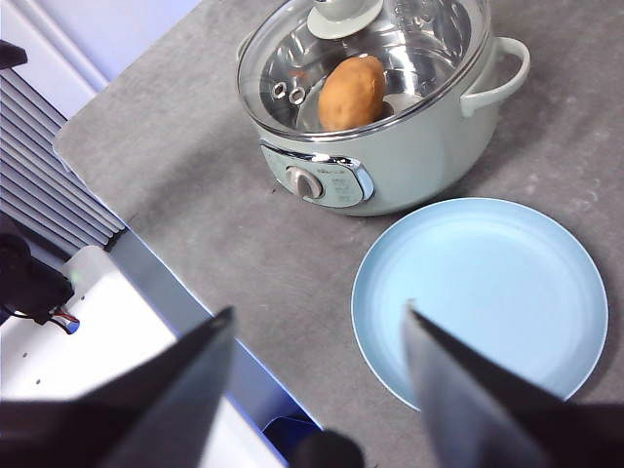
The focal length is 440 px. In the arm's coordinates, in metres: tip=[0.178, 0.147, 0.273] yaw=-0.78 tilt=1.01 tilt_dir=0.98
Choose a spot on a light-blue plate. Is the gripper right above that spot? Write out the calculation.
Light-blue plate: at (483, 293)
Going straight down, the gripper lands at: (412, 457)
Error right in the picture ≈ 0.076 m
Error up in the picture ≈ 0.123 m
Picture right, in the arm's axes = (cos(yaw), sin(yaw)) = (cos(-0.78), sin(-0.78)) = (0.711, -0.703)
Picture up, in the arm's axes = (-sin(yaw), cos(yaw)) = (0.703, 0.711)
Move = error right × picture right + error up × picture up = 0.076 × (0.711, -0.703) + 0.123 × (0.703, 0.711) = (0.141, 0.034) m
Goal = tip + move = (0.178, 0.147) + (0.141, 0.034) = (0.319, 0.181) m
Distance to move = √(0.141² + 0.034²) = 0.145 m
Lined up (within 0.02 m)? 0.145 ≥ 0.02, so no
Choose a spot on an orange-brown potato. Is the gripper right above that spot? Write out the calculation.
Orange-brown potato: at (351, 92)
Going straight down, the gripper lands at: (412, 457)
Error right in the picture ≈ -0.013 m
Error up in the picture ≈ 0.303 m
Picture right, in the arm's axes = (cos(yaw), sin(yaw)) = (cos(-0.78), sin(-0.78)) = (0.711, -0.703)
Picture up, in the arm's axes = (-sin(yaw), cos(yaw)) = (0.703, 0.711)
Move = error right × picture right + error up × picture up = -0.013 × (0.711, -0.703) + 0.303 × (0.703, 0.711) = (0.204, 0.225) m
Goal = tip + move = (0.178, 0.147) + (0.204, 0.225) = (0.382, 0.372) m
Distance to move = √(0.204² + 0.225²) = 0.304 m
Lined up (within 0.02 m)? 0.304 ≥ 0.02, so no
